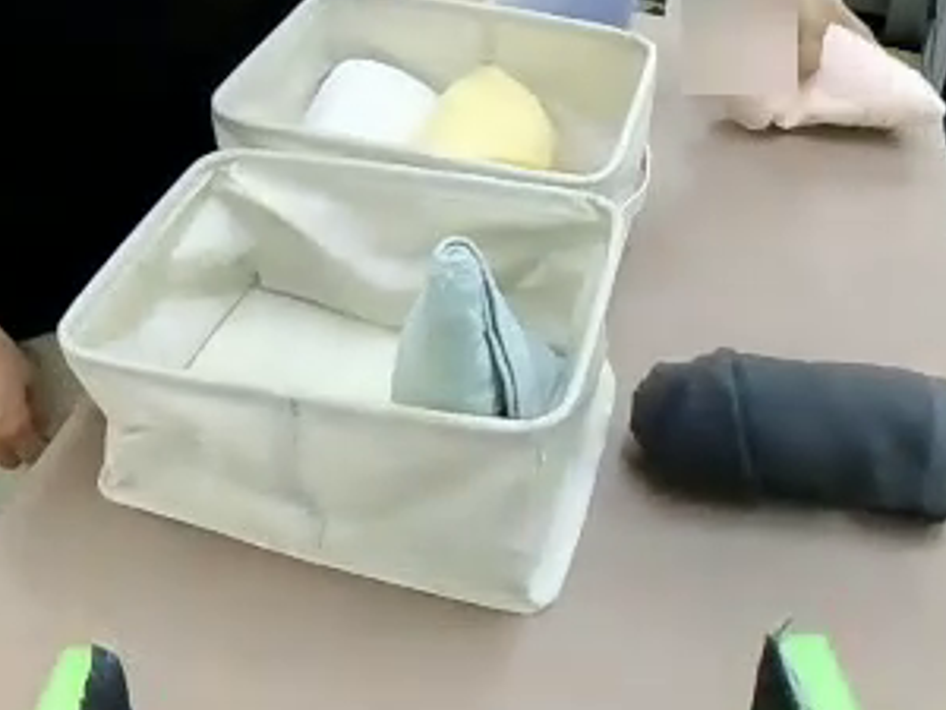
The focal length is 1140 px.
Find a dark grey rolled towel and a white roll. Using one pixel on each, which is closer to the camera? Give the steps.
Dark grey rolled towel: at (802, 433), depth: about 63.6 cm
White roll: at (373, 102), depth: about 86.6 cm
Comparison: 63.6 < 86.6
Closer to the camera: dark grey rolled towel
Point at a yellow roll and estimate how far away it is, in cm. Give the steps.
Location: (493, 115)
Edges: (436, 108), (549, 122)
Size in the image = sqrt((549 - 436)^2 + (122 - 108)^2) = 114 px
True size: about 8.9 cm
Distance = focal length * true size / size in the image = 1140 * 8.9 / 114 = 89.0 cm
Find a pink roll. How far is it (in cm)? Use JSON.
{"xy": [843, 83], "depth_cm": 99.3}
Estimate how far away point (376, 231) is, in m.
0.73
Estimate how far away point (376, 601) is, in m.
0.61
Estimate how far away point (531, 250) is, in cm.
71.6
